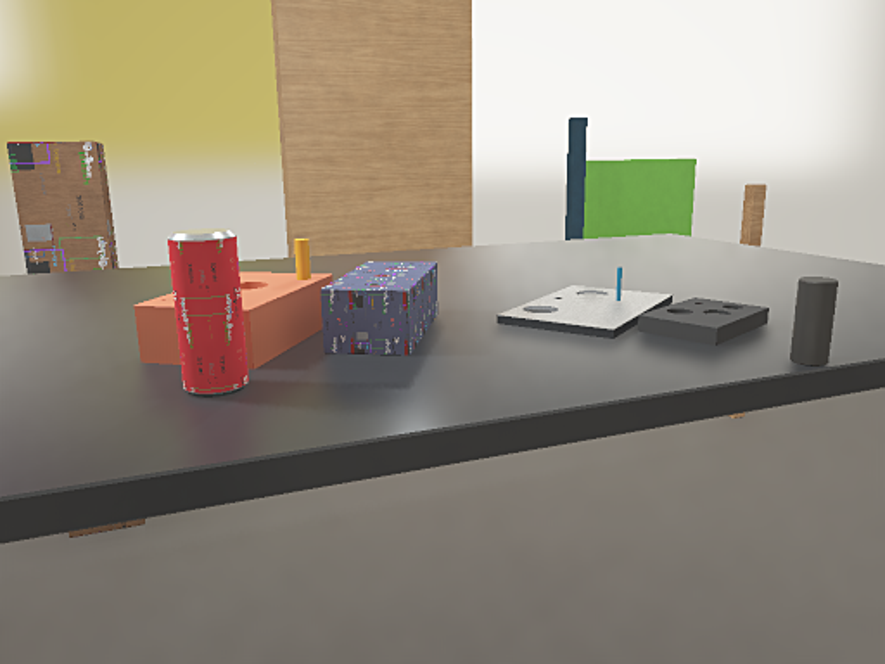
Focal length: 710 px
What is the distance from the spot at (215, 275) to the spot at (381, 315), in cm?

17.9

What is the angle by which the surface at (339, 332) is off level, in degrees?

90

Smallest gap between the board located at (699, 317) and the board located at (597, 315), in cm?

1.1

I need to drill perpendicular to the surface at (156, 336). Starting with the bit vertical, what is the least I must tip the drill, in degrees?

90

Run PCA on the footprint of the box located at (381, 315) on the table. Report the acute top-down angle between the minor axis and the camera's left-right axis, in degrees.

9

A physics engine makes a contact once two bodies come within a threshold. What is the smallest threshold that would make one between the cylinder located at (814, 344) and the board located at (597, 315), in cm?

16.8

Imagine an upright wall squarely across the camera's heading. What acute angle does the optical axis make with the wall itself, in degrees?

76

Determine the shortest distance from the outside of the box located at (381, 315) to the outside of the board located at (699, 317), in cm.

23.2

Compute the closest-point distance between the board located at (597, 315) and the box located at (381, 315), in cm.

7.5

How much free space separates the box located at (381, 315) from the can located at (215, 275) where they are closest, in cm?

10.3

